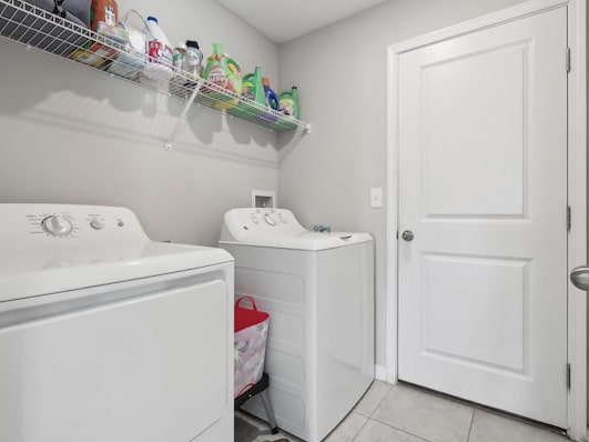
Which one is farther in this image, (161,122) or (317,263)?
(161,122)

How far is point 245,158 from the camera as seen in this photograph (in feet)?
7.04

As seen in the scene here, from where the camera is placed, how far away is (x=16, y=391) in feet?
2.01

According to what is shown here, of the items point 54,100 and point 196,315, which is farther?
point 54,100

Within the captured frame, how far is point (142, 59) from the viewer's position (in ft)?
4.32

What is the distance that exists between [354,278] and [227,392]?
890 mm

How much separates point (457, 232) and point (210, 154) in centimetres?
156

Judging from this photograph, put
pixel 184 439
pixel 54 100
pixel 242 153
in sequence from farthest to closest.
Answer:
pixel 242 153 → pixel 54 100 → pixel 184 439

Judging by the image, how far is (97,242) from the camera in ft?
3.91

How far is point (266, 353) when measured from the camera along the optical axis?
59.9 inches

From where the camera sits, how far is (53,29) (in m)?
1.12

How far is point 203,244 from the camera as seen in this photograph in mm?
1871

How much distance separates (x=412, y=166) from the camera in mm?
1820

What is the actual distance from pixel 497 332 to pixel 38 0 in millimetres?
2406

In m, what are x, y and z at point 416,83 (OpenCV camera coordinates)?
(0.76, -0.84, 1.80)

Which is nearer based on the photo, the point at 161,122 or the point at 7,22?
the point at 7,22

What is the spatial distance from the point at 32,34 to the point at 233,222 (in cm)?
108

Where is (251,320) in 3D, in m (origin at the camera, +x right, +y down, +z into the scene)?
(-0.20, 0.46, 1.41)

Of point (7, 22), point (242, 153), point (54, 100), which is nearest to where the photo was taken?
point (7, 22)

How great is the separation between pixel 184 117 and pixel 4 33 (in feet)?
2.35

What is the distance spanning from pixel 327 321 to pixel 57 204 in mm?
1227

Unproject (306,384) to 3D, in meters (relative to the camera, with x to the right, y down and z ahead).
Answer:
(0.06, 0.76, 1.39)

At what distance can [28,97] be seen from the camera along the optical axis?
48.7 inches
